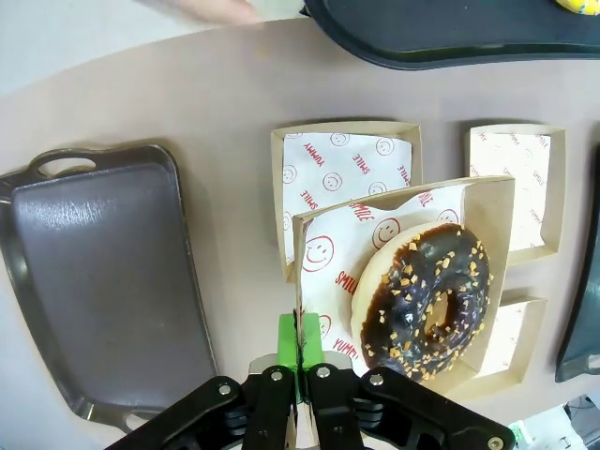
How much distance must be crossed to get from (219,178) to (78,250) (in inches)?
7.80

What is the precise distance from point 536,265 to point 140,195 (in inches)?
18.32

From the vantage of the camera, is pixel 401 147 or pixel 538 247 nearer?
pixel 401 147

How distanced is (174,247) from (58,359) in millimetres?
295

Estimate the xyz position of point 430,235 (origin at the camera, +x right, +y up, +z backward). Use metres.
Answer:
(0.061, -0.003, -0.150)

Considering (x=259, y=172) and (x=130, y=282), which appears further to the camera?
(x=130, y=282)

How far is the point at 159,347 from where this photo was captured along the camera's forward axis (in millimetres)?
374

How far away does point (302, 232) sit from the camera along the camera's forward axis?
0.137m

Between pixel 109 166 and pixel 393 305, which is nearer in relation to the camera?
pixel 393 305

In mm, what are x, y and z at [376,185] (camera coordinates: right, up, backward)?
(75, 43, -320)

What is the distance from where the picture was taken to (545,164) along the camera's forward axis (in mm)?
310

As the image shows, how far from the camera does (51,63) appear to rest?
0.922 feet

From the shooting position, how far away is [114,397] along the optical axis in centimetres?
40.8

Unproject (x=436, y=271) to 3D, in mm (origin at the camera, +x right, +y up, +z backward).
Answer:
(65, -20, -151)

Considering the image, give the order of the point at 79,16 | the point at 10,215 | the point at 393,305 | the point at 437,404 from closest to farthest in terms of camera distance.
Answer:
the point at 437,404, the point at 393,305, the point at 79,16, the point at 10,215

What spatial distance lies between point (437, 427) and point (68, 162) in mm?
392

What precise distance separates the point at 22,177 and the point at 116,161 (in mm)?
146

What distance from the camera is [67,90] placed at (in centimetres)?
29.1

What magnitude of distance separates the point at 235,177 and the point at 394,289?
8.49 inches

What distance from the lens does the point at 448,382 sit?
19.1 cm

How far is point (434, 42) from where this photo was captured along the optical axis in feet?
0.899

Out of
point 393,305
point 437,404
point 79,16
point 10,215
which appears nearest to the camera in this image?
point 437,404

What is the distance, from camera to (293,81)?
0.964 ft
